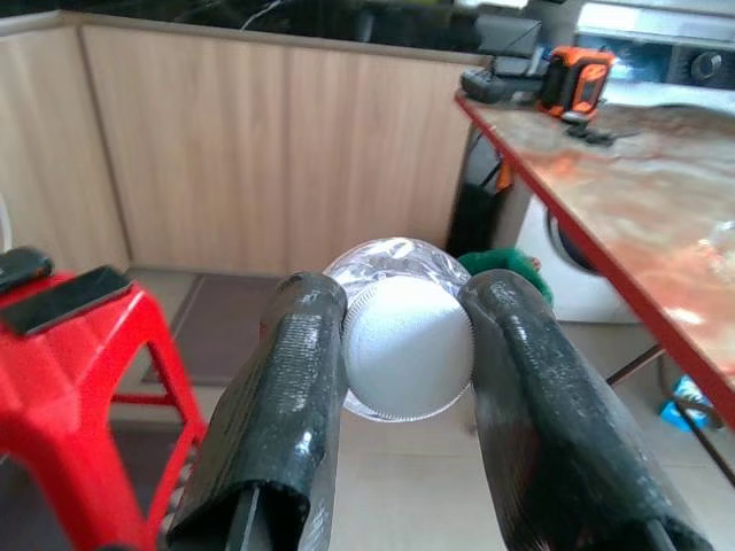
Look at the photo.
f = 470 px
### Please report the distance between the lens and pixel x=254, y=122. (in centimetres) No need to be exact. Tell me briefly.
In this image, the depth of pixel x=254, y=122 is roughly 116 centimetres.

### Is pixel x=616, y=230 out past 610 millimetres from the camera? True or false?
false

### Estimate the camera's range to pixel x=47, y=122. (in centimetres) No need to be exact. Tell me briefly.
In this image, the depth of pixel x=47, y=122 is roughly 97 centimetres.

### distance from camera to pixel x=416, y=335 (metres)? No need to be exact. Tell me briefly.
The camera is separated from pixel x=416, y=335 by 0.09 metres.

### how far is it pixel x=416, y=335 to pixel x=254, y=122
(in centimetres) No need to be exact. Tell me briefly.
The real-world distance between pixel x=416, y=335 and pixel x=254, y=122 is approximately 118 centimetres.

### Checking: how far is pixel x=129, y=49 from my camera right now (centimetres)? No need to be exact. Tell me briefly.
Pixel x=129, y=49 sits 107 centimetres from the camera.

